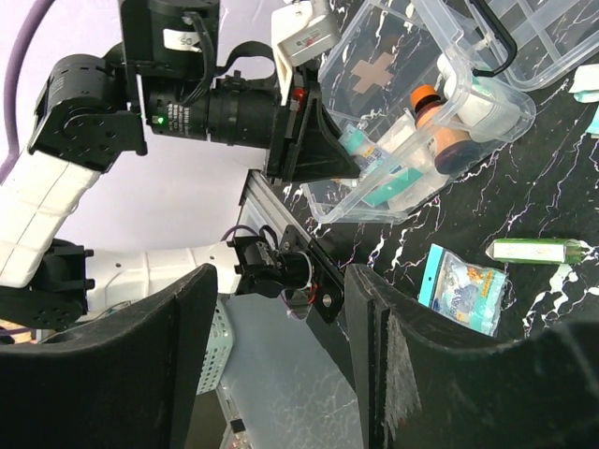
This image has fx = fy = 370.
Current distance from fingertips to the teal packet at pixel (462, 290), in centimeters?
approx 29.3 centimeters
